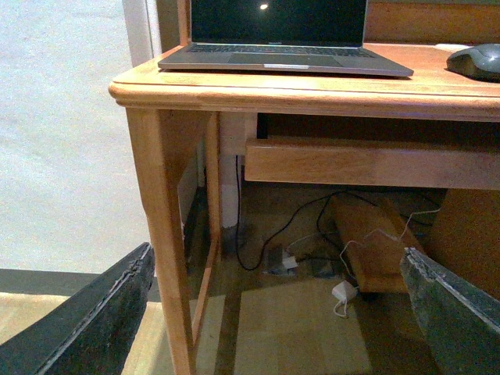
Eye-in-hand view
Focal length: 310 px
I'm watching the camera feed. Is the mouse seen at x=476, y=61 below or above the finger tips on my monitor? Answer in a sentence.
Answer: The mouse seen at x=476, y=61 appears above the finger tips in the camera image.
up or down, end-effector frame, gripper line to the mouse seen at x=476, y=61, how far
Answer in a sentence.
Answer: To line the gripper up with the mouse seen at x=476, y=61 in its own frame, it must move 2.0 cm up.
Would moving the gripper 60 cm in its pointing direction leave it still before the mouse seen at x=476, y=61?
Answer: no
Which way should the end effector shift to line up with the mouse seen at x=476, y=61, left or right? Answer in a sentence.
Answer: Relative to the end effector, the mouse seen at x=476, y=61 falls on the right.
